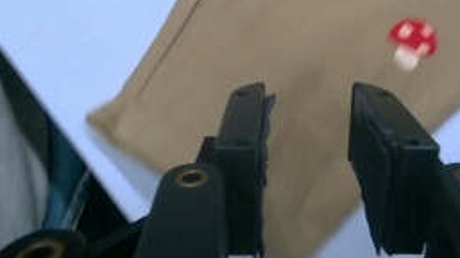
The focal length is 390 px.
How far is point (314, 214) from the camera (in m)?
0.167
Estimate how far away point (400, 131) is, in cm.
7.9
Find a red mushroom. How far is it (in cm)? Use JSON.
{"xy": [410, 33], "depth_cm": 20.2}
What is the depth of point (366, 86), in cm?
10.5
